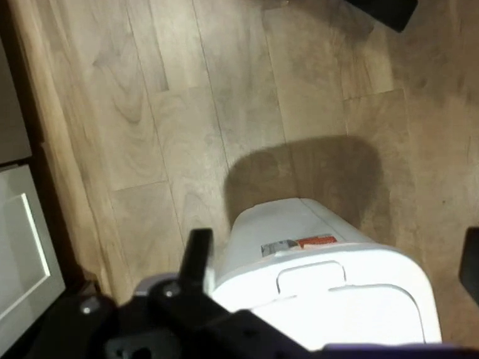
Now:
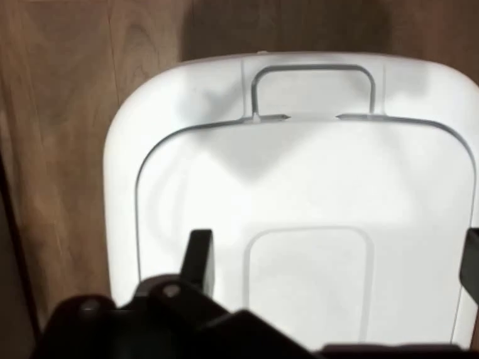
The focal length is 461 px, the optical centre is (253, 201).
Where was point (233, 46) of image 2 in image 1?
[263, 194]
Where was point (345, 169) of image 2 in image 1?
[337, 318]
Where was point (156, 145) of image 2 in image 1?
hidden
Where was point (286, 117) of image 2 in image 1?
[297, 295]
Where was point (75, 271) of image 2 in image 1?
out of view
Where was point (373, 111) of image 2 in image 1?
[347, 283]
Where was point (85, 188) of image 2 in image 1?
hidden
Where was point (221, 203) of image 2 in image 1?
hidden
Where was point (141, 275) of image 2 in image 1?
out of view
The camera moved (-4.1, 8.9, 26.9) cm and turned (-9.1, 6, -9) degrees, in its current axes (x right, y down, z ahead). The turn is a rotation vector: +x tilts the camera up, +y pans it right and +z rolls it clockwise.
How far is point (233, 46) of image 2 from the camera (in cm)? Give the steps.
Same point in image 1: (263, 194)
Lens distortion: small
Without the rotation = (263, 194) rotated by (9.1, -6, 9) degrees = (221, 118)
Disparity in y = 118 - 46 = 72 px
Pixels from centre = 118 - 201 = -83 px
Depth = (focal length · move down - pixels from centre · move ahead) / disparity = (461 · 8.9 - (-83) · 26.9) / 72 = (4102.9 - (-2232.7)) / 72 = 6335.6 / 72 = 88.0 cm
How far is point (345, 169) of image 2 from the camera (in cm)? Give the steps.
Same point in image 1: (337, 318)
Lens distortion: small
Without the rotation = (337, 318) rotated by (9.1, -6, 9) degrees = (273, 249)
Disparity in y = 249 - 169 = 80 px
Pixels from centre = 249 - 201 = 48 px
Depth = (focal length · move down - pixels from centre · move ahead) / disparity = (461 · 8.9 - 48 · 26.9) / 80 = (4102.9 - 1291.2) / 80 = 2811.7 / 80 = 35.1 cm
